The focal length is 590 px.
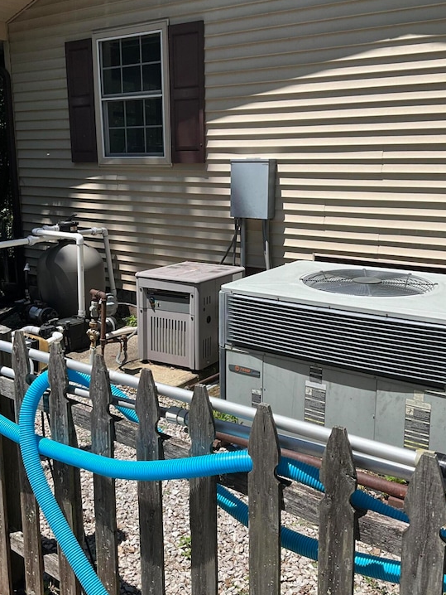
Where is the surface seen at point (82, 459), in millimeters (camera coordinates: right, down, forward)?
(-460, 528, 1952)

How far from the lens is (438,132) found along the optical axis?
4758 millimetres

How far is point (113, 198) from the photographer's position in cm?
723

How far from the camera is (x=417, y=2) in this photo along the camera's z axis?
4629 millimetres

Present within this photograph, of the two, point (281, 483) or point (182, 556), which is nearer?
point (281, 483)

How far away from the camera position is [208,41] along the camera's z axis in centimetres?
598

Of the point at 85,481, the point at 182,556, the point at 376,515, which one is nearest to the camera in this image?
the point at 376,515

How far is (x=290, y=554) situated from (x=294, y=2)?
183 inches

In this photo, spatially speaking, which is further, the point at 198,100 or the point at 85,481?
the point at 198,100

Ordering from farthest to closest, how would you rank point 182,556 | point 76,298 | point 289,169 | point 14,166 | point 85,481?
point 14,166 > point 76,298 > point 289,169 > point 85,481 > point 182,556

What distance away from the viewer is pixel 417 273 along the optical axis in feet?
13.5

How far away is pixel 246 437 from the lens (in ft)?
5.84

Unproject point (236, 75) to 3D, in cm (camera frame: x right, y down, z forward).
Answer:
(13, -222, 583)

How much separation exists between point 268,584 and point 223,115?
5.06 m

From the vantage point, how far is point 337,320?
3.30m

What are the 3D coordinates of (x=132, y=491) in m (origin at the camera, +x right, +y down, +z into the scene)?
(-0.52, 1.12, 3.46)

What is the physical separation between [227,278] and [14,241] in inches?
118

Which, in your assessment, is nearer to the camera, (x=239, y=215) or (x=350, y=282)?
(x=350, y=282)

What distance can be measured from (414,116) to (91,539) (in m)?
3.98

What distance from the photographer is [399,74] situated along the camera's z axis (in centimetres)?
485

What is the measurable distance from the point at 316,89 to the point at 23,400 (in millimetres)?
4224

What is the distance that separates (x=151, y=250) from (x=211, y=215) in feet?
3.42

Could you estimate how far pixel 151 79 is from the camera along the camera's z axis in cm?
662
